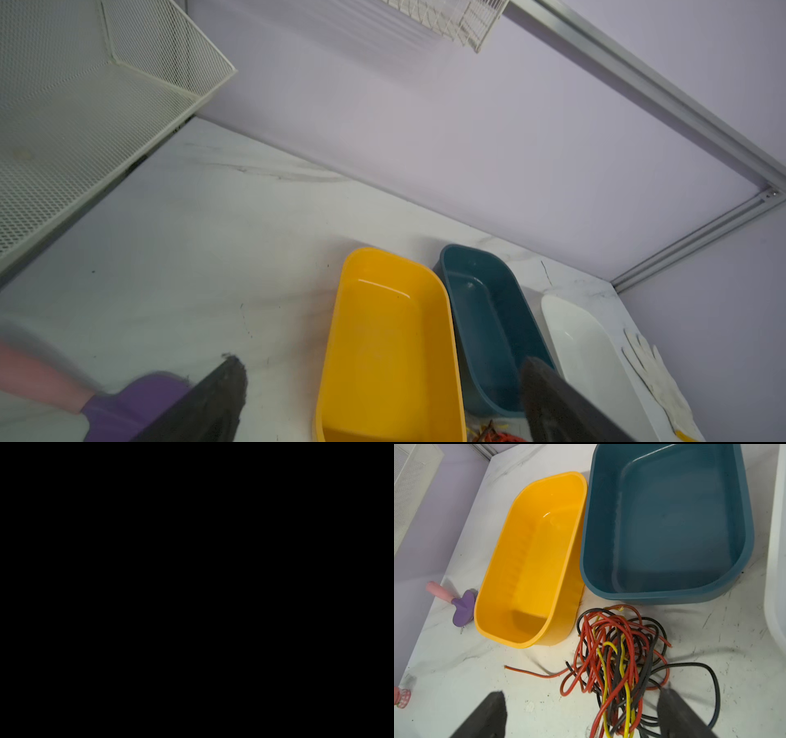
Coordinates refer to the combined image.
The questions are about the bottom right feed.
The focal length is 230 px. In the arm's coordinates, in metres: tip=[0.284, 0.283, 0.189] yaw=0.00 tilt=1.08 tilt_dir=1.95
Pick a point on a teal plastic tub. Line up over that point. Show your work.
Teal plastic tub: pixel (663, 515)
Spot straight below the gripper: (680, 700)
Error right in the image: about 0.023 m, ignoring height (the point only appears left of the landing spot because of the viewpoint)
Error up in the image: about 0.201 m
Image right, in the arm's axes = (cos(yaw), sin(yaw)) = (cos(0.00), sin(0.00)) = (1.000, 0.000)
Image up, in the arm's axes = (-sin(yaw), cos(yaw)) = (0.000, 1.000)
Move = error right * image right + error up * image up = 0.023 * (1.000, 0.000) + 0.201 * (0.000, 1.000) = (0.023, 0.201) m
Goal = tip + move = (0.284, 0.283) + (0.023, 0.201) = (0.307, 0.484) m
Length of the move = sqrt(0.023^2 + 0.201^2) = 0.202 m
Lined up to begin with (within 0.02 m)? 0.202 >= 0.02, so no
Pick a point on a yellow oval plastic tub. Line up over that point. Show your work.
Yellow oval plastic tub: pixel (535, 557)
Spot straight below the gripper: (680, 700)
Error right in the image: about -0.199 m
Error up in the image: about 0.215 m
Image right, in the arm's axes = (cos(yaw), sin(yaw)) = (cos(0.00), sin(0.00)) = (1.000, 0.000)
Image up, in the arm's axes = (-sin(yaw), cos(yaw)) = (0.000, 1.000)
Move = error right * image right + error up * image up = -0.199 * (1.000, 0.000) + 0.215 * (0.000, 1.000) = (-0.199, 0.215) m
Goal = tip + move = (0.284, 0.283) + (-0.199, 0.215) = (0.085, 0.498) m
Length of the move = sqrt((-0.199)^2 + 0.215^2) = 0.293 m
Lined up to begin with (within 0.02 m)? 0.293 >= 0.02, so no
